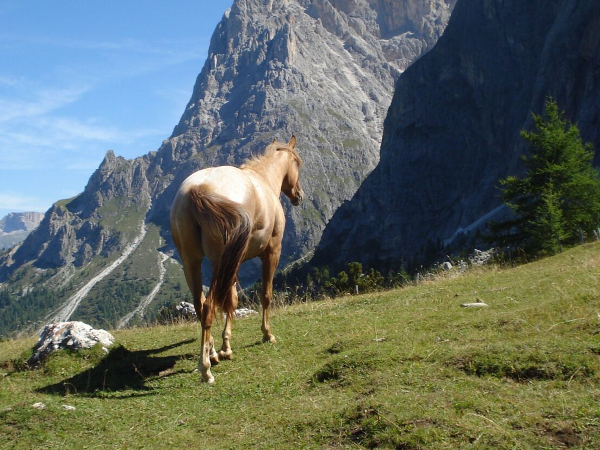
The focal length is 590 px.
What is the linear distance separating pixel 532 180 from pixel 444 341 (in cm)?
2786

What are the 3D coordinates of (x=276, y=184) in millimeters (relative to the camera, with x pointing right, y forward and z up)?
(-556, 13513, 918)

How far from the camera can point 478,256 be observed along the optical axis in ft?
125

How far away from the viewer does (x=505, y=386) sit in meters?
6.89

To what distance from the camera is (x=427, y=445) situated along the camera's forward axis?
18.9 ft

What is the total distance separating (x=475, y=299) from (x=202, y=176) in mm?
6259

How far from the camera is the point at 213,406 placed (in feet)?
26.7

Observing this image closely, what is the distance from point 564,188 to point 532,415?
29971mm

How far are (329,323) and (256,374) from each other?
152 inches

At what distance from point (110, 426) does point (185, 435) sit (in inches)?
49.3

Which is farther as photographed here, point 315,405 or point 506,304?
point 506,304

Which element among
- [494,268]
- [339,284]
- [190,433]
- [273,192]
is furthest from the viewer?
[339,284]

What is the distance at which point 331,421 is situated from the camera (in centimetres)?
661

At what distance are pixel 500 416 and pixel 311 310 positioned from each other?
975 cm

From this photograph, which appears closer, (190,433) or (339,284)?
(190,433)

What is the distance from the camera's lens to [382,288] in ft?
72.1

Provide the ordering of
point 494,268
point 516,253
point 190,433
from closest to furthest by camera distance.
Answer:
point 190,433, point 494,268, point 516,253

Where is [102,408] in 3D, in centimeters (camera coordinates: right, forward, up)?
(-279, 835, -259)

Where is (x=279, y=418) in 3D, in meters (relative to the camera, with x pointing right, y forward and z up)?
(-0.25, 7.06, -2.25)

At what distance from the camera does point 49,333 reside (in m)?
11.6

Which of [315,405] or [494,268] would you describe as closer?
[315,405]

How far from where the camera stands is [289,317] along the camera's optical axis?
1494cm

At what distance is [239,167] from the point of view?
1206 cm
